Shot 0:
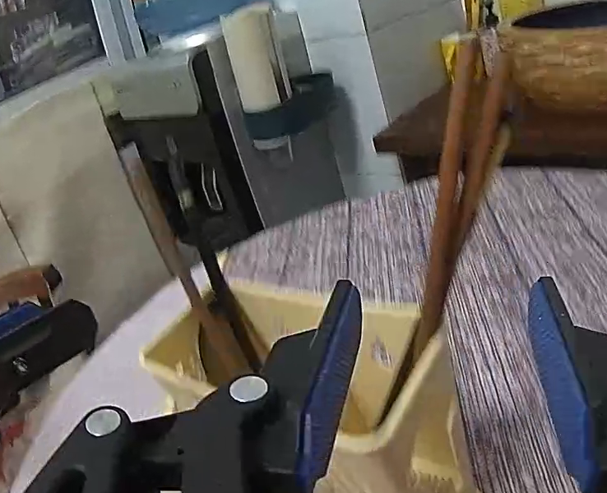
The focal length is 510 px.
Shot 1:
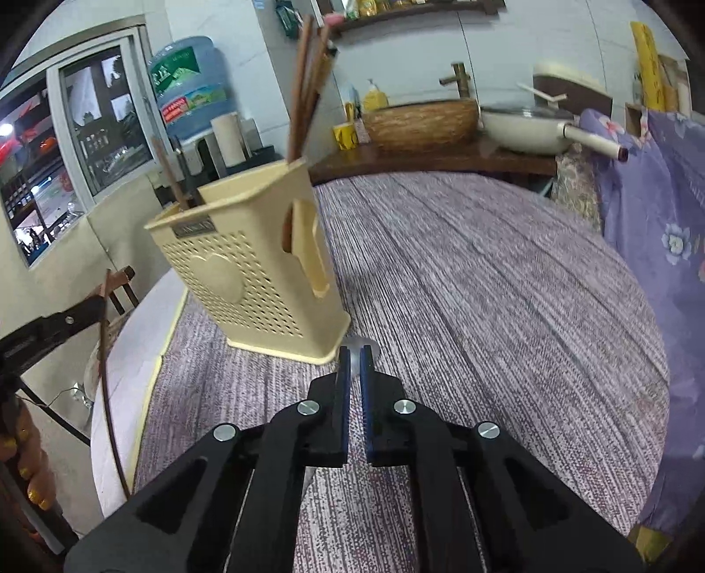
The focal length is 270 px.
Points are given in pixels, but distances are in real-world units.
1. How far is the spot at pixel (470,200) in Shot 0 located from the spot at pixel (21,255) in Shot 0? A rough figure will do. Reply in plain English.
Roughly 100 cm in a straight line.
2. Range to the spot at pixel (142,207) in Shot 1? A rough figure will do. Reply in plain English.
Roughly 77 cm from the viewpoint.
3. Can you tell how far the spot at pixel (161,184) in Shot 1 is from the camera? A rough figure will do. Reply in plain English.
It's 81 cm away.
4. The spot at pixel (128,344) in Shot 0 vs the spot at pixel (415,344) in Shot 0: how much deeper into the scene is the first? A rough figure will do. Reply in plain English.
I'd say 35 cm.
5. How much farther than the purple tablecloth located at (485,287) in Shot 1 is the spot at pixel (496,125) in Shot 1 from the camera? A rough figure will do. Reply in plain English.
The spot at pixel (496,125) in Shot 1 is 29 cm farther back.
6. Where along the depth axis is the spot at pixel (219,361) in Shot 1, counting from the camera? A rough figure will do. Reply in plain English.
25 cm.
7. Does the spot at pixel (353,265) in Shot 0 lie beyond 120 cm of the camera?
No
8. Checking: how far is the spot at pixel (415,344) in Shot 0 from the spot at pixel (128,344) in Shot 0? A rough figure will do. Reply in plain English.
Close to 43 cm.
